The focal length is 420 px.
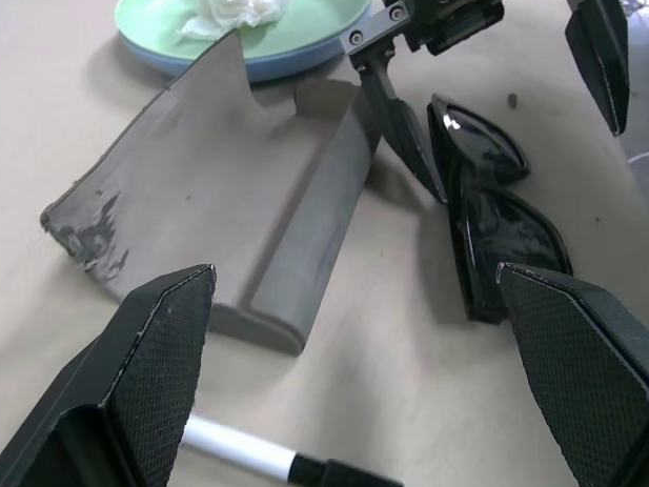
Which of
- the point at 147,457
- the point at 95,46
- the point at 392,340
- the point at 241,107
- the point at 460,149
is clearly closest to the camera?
the point at 147,457

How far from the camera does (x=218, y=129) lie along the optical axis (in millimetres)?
231

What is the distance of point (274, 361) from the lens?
0.155 m

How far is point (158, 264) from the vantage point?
188 mm

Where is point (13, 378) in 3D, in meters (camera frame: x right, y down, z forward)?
(-0.122, 0.053, 0.159)

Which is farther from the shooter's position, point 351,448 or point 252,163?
point 252,163

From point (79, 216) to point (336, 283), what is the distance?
104mm

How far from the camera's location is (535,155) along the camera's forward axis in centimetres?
22.0

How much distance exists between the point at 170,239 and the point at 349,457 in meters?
0.126

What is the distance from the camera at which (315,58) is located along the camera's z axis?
270 millimetres

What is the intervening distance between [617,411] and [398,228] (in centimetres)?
13.5

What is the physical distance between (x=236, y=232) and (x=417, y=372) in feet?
0.340

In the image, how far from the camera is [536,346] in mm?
85

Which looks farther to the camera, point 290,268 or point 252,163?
point 252,163

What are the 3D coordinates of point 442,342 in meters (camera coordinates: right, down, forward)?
(0.044, 0.037, 0.156)

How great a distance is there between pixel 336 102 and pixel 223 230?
10.2cm

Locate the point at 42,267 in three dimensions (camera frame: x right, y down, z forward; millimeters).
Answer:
(-133, 11, 192)

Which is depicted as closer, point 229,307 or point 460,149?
point 229,307

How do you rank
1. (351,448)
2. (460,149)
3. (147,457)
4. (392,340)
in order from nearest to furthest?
(147,457) < (351,448) < (392,340) < (460,149)

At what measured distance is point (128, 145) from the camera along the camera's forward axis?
0.171 m

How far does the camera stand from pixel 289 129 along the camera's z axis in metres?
0.247

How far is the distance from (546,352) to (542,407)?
0.039ft

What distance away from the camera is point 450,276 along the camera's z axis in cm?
17.5
